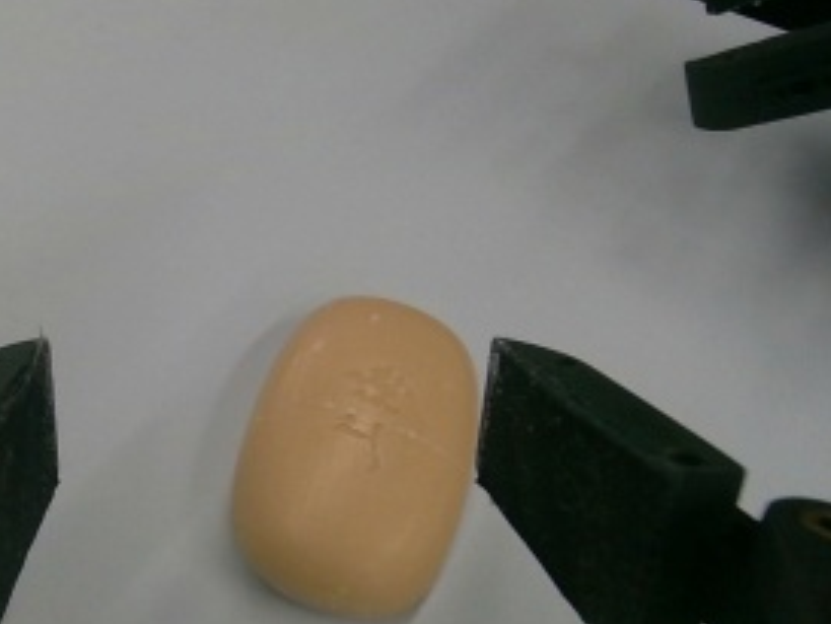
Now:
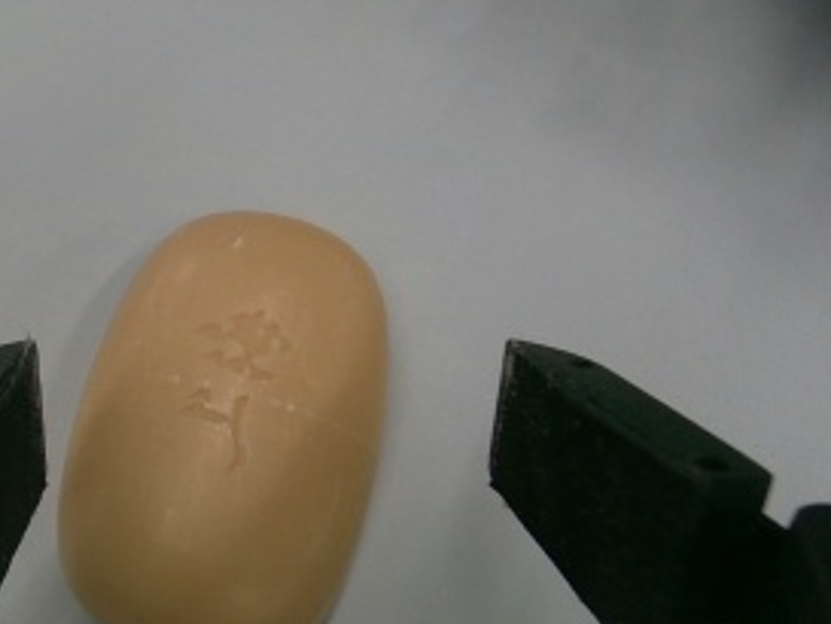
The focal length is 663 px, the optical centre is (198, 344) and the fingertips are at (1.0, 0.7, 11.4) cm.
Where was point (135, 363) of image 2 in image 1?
[298, 391]
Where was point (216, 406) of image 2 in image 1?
[359, 428]
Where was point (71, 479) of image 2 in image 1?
[244, 468]
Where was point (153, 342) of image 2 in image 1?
[312, 378]
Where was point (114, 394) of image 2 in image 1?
[281, 410]
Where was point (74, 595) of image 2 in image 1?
[234, 549]
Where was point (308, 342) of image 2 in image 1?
[425, 392]
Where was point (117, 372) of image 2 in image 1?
[283, 396]
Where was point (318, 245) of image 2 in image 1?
[430, 326]
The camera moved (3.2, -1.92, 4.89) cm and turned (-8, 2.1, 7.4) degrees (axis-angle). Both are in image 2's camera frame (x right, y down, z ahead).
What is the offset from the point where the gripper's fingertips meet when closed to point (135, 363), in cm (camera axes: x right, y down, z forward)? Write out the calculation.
In image 1: (298, 391)
Lens distortion: small
Corrected for the turn = (298, 391) rotated by (8, -2.1, -7.4) degrees = (273, 287)
Shift in x = 273 - 135 = 138 px
Pixels from centre = 273 - 198 = 75 px
Depth = (focal length * move right - pixels from centre * move ahead) / shift = (663 * 3.2 - 75 * 4.89) / 138 = (2121.6 - 366.75) / 138 = 1754.85 / 138 = 12.7 cm
Right of the camera = (x - centre x) * depth / focal length = (135 - 198) * 12.7 / 663 = -1.2 cm
Down from the camera = (y - centre y) * depth / focal length = (363 - 344) * 12.7 / 663 = 0.4 cm
From the fingertips = (right, down, depth) - fingertips = (-1.2, 0.4, 12.7) - (1.0, 0.7, 11.4) = (-2.2, -0.3, 1.3) cm
Between the fingers? maybe
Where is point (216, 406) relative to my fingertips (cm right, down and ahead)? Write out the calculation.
In image 1: (359, 428)
Lens distortion: small
Corrected for the turn = (359, 428) rotated by (8, -2.1, -7.4) degrees = (336, 315)
Shift in x = 336 - 216 = 120 px
Pixels from centre = 336 - 198 = 138 px
Depth = (focal length * move right - pixels from centre * move ahead) / shift = (663 * 3.2 - 138 * 4.89) / 120 = (2121.6 - 674.82) / 120 = 1446.78 / 120 = 12.1 cm
Right of the camera = (x - centre x) * depth / focal length = (216 - 198) * 12.1 / 663 = 0.3 cm
Down from the camera = (y - centre y) * depth / focal length = (406 - 344) * 12.1 / 663 = 1.1 cm
From the fingertips = (right, down, depth) - fingertips = (0.3, 1.1, 12.1) - (1.0, 0.7, 11.4) = (-0.7, 0.4, 0.7) cm
Between the fingers? maybe
